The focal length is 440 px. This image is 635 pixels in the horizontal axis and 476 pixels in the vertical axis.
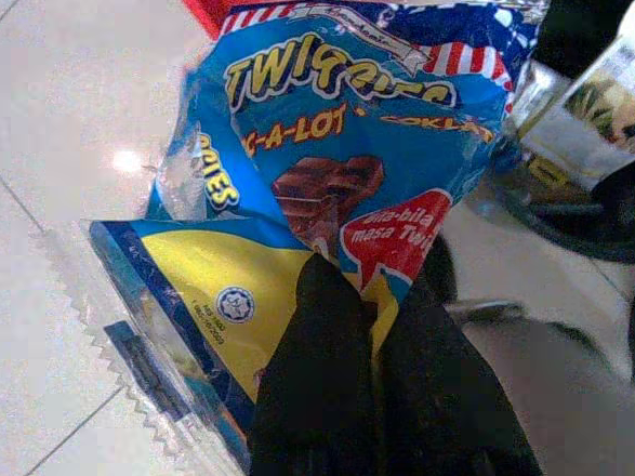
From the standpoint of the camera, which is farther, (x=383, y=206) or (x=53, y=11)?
(x=53, y=11)

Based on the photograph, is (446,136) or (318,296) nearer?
(318,296)

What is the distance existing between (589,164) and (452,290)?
215 mm

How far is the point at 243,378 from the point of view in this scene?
0.323 ft

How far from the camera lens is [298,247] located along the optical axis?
0.335 ft

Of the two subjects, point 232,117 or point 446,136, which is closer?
point 446,136

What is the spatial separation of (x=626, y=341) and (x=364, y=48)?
0.589 metres

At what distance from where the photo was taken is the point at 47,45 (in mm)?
627

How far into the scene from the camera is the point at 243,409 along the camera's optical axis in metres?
0.097

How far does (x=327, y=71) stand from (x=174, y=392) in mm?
87

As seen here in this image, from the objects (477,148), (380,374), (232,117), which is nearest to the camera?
(380,374)

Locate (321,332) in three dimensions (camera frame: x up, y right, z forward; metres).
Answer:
(-0.014, 0.001, 0.063)

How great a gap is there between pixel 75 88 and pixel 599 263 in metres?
0.731

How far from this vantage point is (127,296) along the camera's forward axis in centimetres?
10.5

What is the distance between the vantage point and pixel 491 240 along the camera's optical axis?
540 mm

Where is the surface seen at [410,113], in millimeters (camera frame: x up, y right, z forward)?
(29, 22, 102)

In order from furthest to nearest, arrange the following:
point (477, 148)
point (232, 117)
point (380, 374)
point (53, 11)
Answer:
point (53, 11) > point (232, 117) > point (477, 148) > point (380, 374)

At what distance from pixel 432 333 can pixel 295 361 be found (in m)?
0.020

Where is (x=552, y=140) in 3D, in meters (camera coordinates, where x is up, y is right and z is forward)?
(0.113, 0.271, 0.504)

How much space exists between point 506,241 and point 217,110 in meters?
0.488

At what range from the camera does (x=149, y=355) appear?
105 millimetres

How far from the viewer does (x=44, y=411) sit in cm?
63.0

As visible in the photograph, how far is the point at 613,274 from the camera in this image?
52.8 cm
